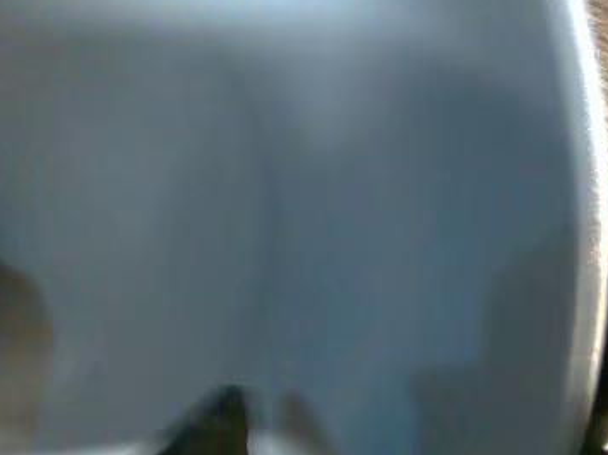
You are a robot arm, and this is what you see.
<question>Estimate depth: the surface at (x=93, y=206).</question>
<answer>Approximately 112 millimetres.</answer>
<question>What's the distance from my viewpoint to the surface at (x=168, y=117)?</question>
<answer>Depth: 107 millimetres.</answer>
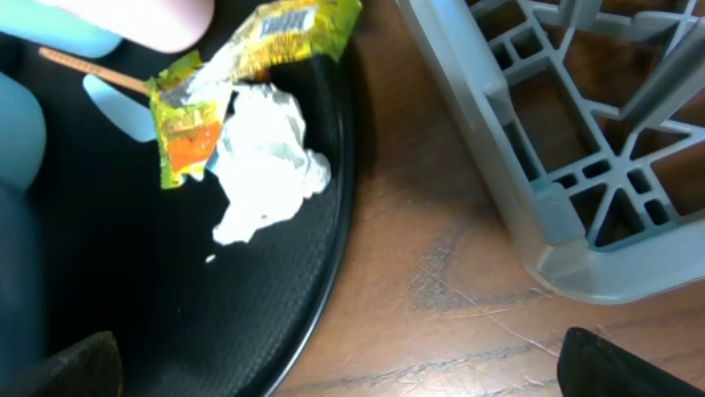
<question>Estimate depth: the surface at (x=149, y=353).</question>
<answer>Approximately 256 millimetres.</answer>
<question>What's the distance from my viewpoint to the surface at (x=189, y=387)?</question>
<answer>Depth: 243 millimetres.</answer>
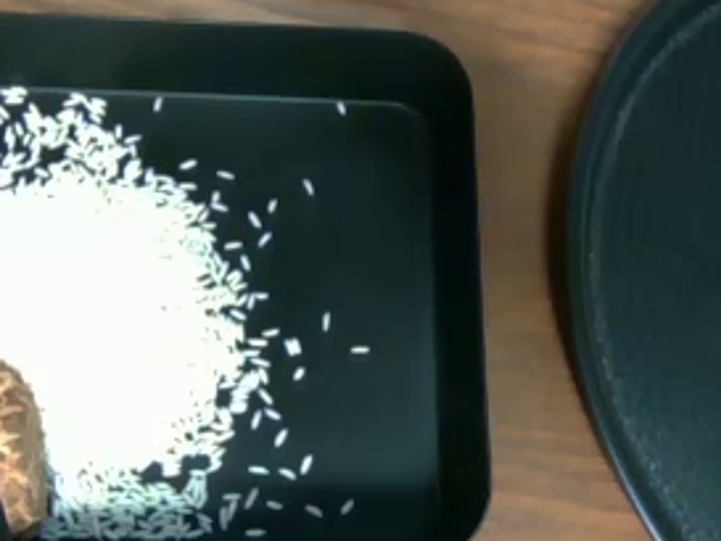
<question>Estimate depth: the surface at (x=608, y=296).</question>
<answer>Approximately 331 millimetres.</answer>
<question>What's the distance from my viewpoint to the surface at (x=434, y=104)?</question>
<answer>Depth: 337 millimetres.</answer>
